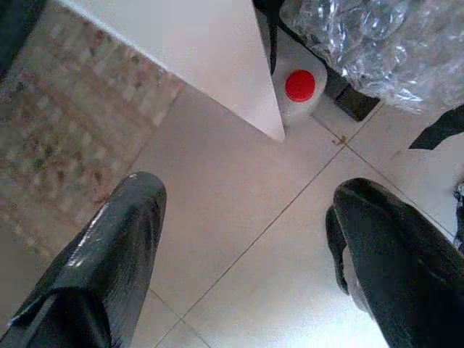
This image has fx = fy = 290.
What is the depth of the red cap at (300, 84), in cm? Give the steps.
Actual span: about 4.2 cm
Opposite edges: (300, 69), (300, 101)
Span in pixels = 101 - 69 = 32 px
Depth = focal length * actual span / span in pixels = 290 * 4.2 / 32 = 38.1 cm
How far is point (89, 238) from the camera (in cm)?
6.4
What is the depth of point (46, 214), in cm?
81.3
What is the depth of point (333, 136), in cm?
62.7
